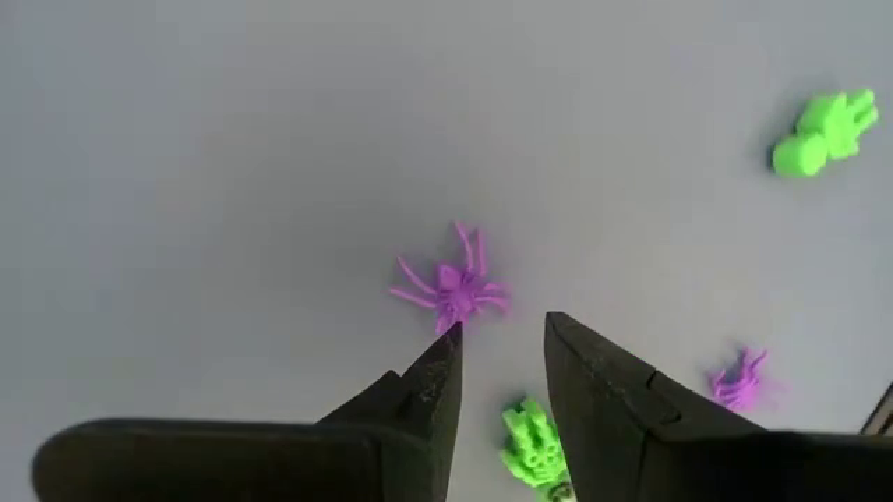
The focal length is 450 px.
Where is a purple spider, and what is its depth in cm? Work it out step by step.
Location: (736, 391)
Edges: (715, 375), (762, 382)
Apparent span = √((762 − 715)² + (382 − 375)²) = 48 px
Physical span ≈ 1.7 cm
Depth = focal length × physical span ÷ apparent span = 450 × 1.7 ÷ 48 = 15.9 cm
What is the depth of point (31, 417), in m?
0.099
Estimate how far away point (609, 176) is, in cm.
13.3
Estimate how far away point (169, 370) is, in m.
0.106
